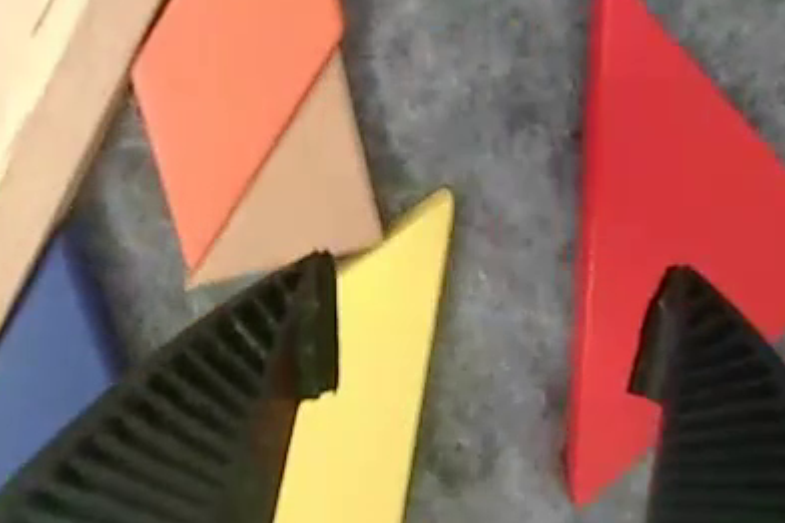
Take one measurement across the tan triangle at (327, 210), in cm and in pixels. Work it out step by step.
True size ≈ 2.3 cm
Edges: (263, 167), (374, 241)
Apparent size = √((374 - 263)² + (241 - 167)²) = 133 px
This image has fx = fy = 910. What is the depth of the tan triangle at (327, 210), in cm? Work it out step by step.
Depth = focal length × true size / apparent size = 910 × 2.3 / 133 = 15.7 cm
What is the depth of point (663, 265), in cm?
15.7
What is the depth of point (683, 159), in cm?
15.3
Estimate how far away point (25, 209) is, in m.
0.15
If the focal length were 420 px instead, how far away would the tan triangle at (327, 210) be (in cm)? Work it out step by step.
Depth = focal length × true size / apparent size = 420 × 2.3 / 133 = 7.3 cm
